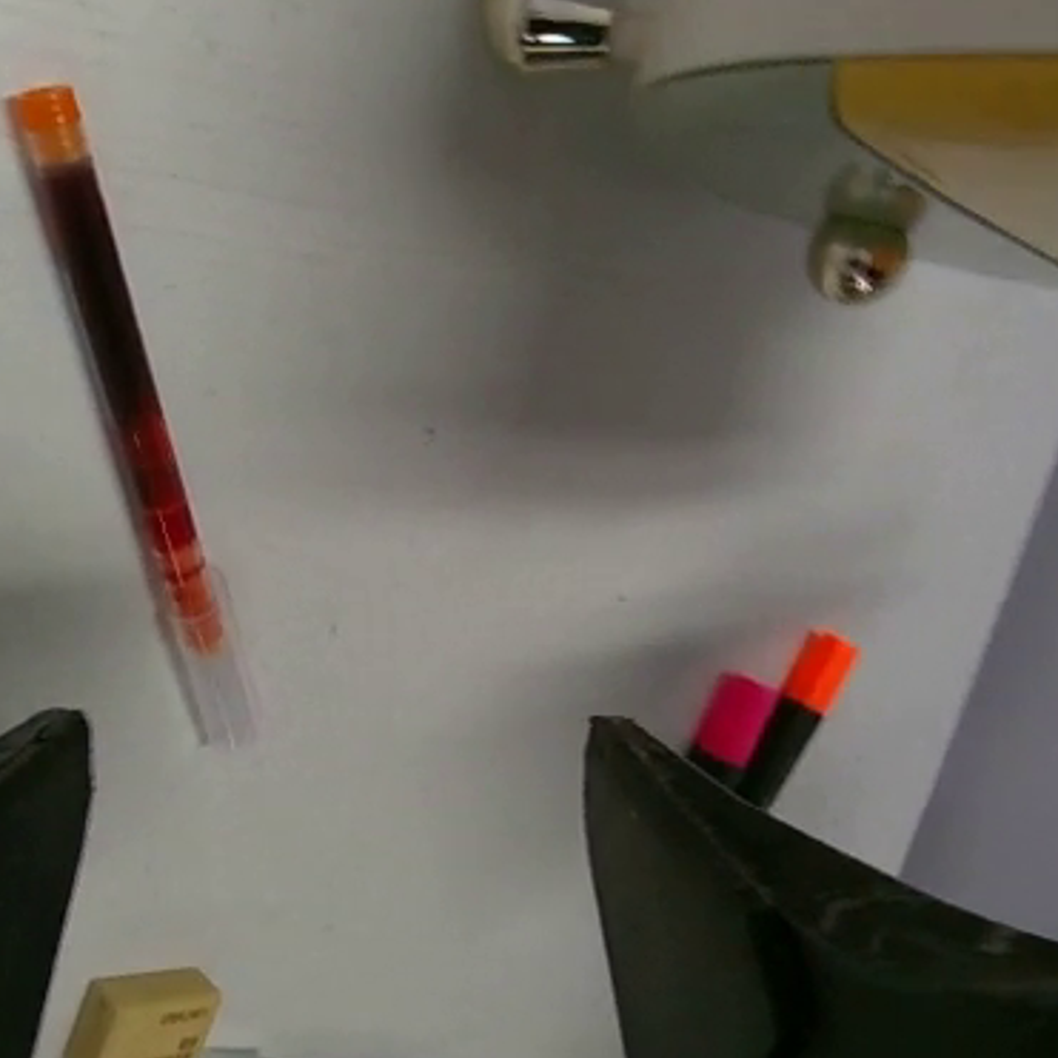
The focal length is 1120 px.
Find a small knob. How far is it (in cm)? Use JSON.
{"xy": [548, 4], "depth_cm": 22.3}
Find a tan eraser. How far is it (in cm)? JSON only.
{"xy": [144, 1022], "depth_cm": 26.5}
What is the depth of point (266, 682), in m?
0.267
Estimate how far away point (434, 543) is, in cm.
29.0
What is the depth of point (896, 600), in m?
0.535
